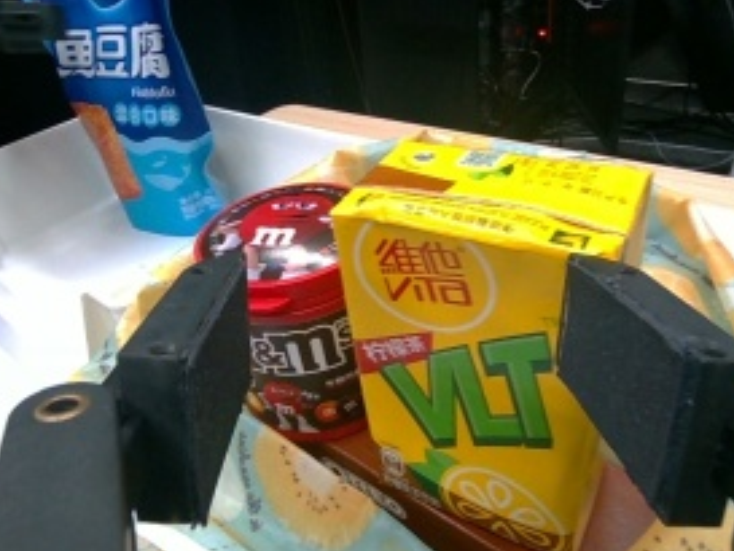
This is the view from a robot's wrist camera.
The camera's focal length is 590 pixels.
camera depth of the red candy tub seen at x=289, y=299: 17.5 cm
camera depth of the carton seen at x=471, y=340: 13.7 cm
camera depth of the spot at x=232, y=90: 148.8 cm
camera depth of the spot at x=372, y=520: 18.5 cm
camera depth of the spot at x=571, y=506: 15.0 cm
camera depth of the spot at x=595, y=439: 14.2 cm
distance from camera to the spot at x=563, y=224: 11.6 cm
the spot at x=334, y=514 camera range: 19.0 cm
